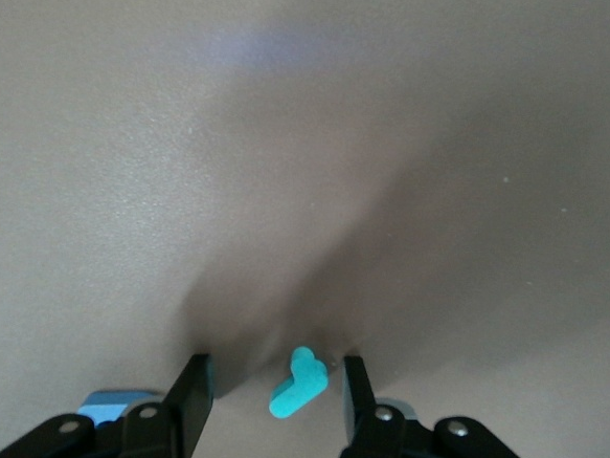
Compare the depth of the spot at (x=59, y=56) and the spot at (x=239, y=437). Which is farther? the spot at (x=239, y=437)
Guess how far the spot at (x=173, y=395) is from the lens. That's 126 millimetres.
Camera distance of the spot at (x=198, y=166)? Around 137 millimetres.
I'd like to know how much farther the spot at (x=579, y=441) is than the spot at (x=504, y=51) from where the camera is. by 32 millimetres
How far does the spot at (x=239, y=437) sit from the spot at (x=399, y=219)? It's about 107 millimetres.
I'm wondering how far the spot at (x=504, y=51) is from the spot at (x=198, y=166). It's about 106 millimetres.
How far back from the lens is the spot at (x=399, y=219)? The camera is 140 millimetres from the spot at (x=399, y=219).
